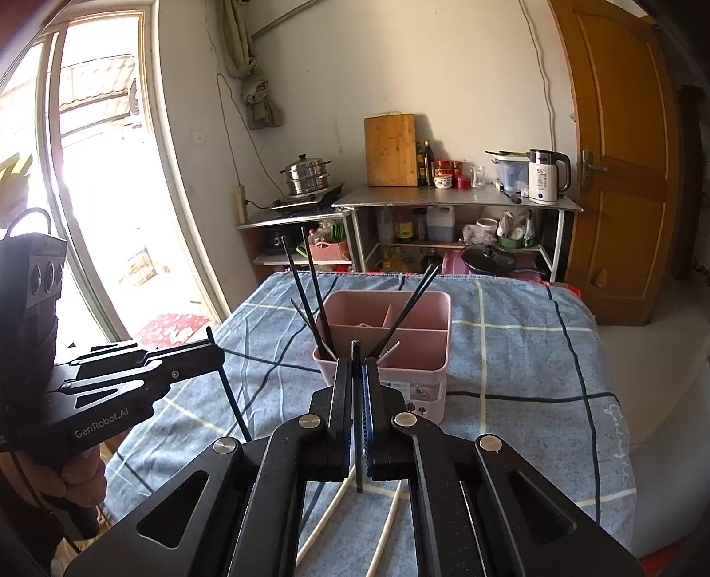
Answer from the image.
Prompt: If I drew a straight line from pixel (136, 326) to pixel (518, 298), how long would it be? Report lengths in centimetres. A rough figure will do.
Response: About 305 centimetres.

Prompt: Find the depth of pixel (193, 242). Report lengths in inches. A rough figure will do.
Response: Roughly 53 inches.

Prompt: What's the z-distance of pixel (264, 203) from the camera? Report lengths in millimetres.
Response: The camera is 1693 millimetres from pixel (264, 203).

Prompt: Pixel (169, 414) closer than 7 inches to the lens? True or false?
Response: False.

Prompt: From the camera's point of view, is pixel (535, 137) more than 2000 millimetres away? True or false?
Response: False.

